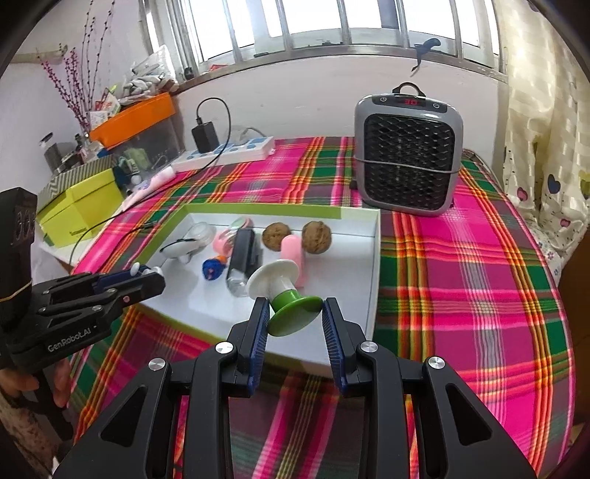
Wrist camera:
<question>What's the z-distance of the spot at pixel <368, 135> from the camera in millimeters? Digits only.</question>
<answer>198</answer>
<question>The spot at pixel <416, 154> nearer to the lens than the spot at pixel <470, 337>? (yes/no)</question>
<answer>no</answer>
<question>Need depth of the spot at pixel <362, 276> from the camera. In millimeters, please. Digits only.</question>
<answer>192</answer>
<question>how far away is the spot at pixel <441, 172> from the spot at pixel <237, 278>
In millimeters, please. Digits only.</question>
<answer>214</answer>
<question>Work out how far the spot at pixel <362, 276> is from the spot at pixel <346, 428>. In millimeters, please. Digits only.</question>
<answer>126</answer>
